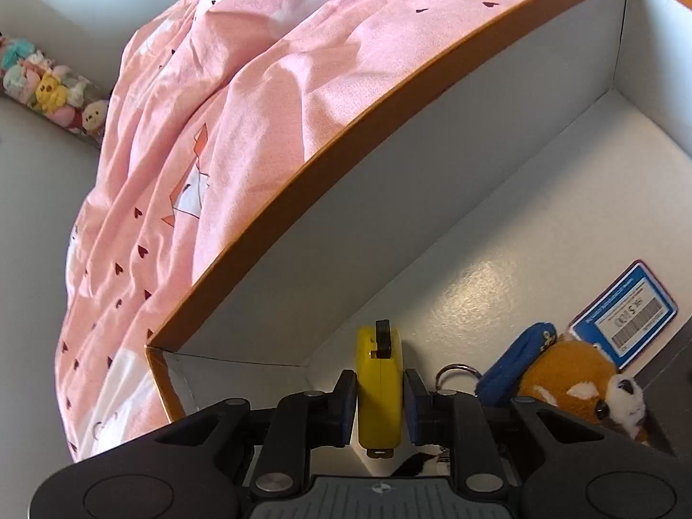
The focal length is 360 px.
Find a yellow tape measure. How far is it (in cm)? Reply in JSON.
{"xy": [379, 385], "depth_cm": 13.7}
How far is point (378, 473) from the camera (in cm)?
18.2
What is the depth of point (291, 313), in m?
0.17
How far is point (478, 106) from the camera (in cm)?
13.2
